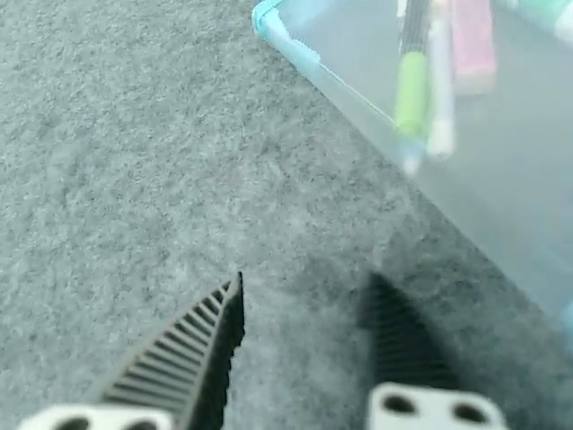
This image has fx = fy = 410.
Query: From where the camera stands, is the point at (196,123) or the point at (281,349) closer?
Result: the point at (281,349)
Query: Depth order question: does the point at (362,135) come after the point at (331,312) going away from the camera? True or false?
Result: true
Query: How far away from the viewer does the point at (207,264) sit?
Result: 17.5cm
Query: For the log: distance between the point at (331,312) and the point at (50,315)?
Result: 13.1cm
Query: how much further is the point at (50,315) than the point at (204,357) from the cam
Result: 9.6cm
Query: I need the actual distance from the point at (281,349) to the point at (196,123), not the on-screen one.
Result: 11.7cm
